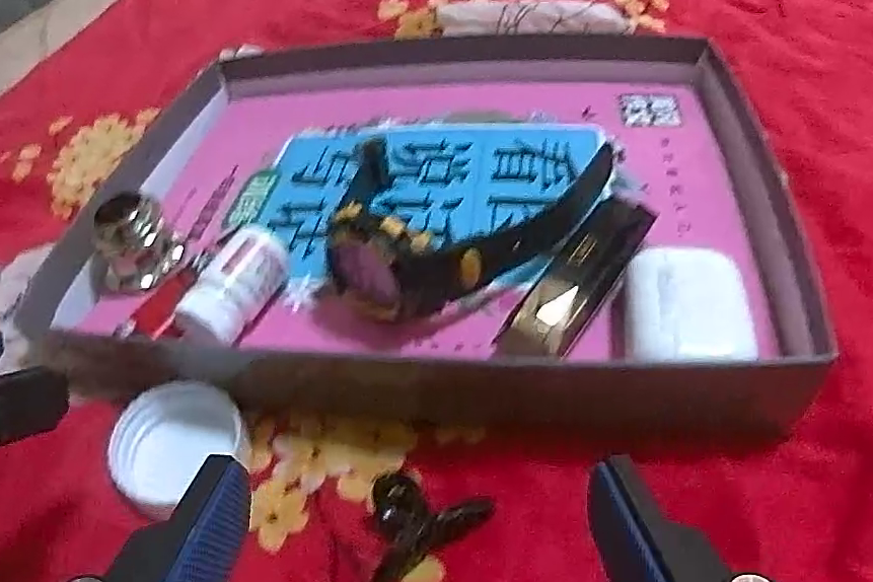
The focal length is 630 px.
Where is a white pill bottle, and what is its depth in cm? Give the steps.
Location: (231, 280)
Opposite edges: (205, 264), (260, 313)
Size in the image = √((260 − 205)² + (313 − 264)²) = 74 px
Actual size ≈ 2.8 cm
Depth = focal length × actual size ÷ size in the image = 630 × 2.8 ÷ 74 = 23.8 cm
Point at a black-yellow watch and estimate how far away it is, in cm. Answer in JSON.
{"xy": [435, 256], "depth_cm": 20.3}
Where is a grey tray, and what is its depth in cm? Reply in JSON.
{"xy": [781, 206], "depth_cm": 20.8}
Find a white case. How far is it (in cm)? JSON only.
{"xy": [689, 305], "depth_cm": 18.7}
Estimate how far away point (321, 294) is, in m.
0.246
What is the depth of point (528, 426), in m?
0.198
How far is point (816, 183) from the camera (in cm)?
25.0
